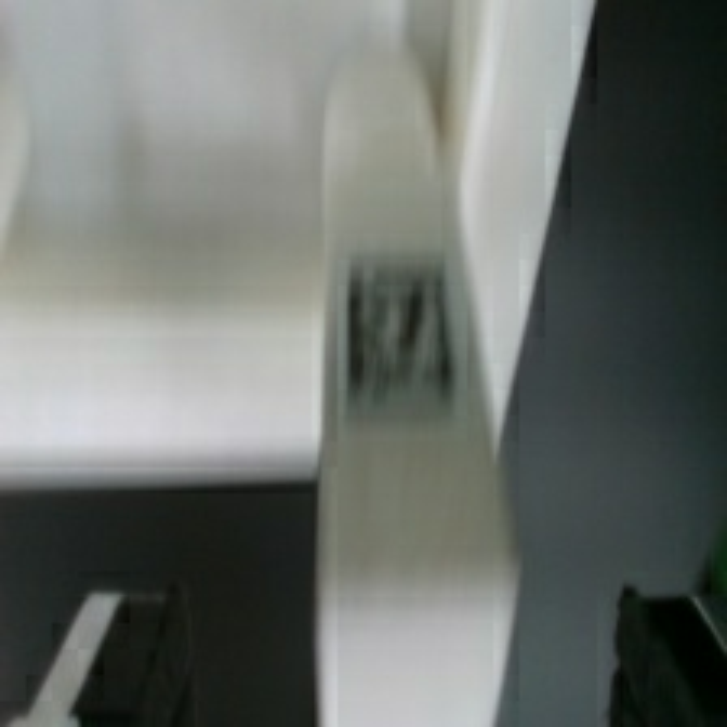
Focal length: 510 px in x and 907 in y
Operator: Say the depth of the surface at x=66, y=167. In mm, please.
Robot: 150 mm.
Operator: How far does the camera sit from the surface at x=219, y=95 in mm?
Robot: 147 mm.
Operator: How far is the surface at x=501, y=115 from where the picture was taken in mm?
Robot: 128 mm.
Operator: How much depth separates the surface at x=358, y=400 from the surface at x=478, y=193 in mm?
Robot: 46 mm.
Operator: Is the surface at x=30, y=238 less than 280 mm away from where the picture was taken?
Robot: Yes.
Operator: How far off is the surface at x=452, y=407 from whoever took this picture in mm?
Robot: 90 mm.
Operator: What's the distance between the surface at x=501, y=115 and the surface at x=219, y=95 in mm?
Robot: 78 mm.
